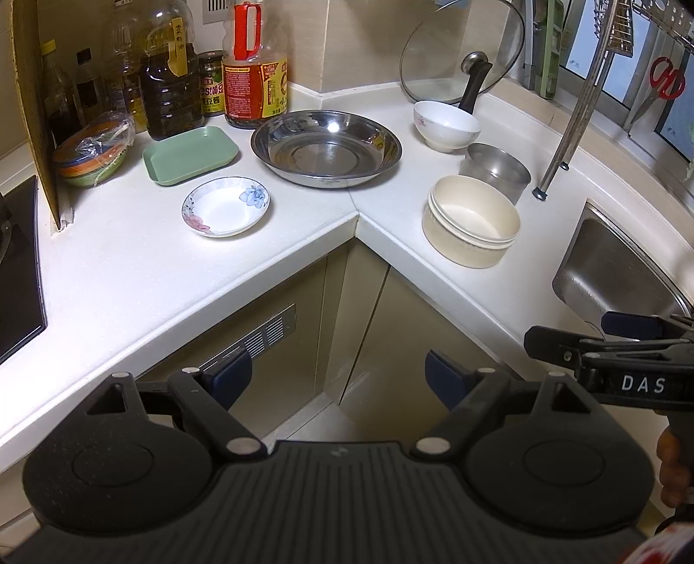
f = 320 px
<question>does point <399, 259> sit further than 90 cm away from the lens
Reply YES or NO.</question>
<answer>NO</answer>
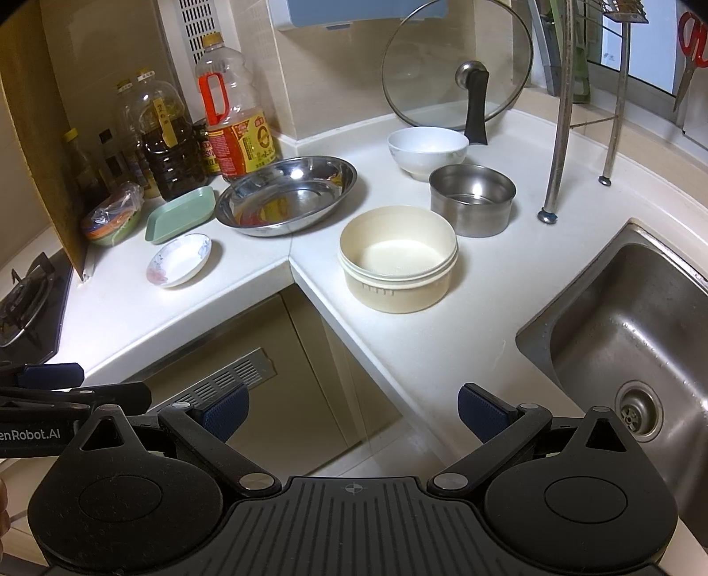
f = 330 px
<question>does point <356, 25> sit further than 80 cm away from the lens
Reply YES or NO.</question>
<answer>NO</answer>
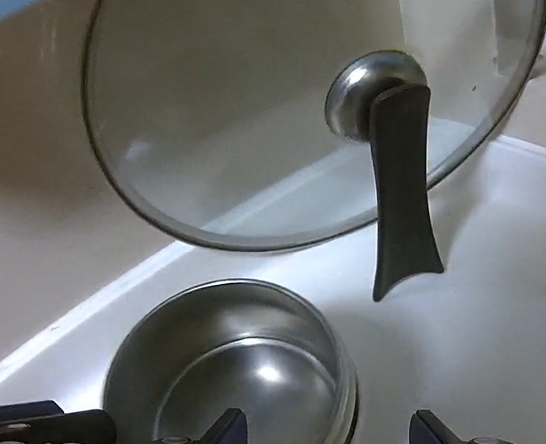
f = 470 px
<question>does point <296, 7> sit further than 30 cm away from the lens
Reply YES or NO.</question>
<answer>YES</answer>
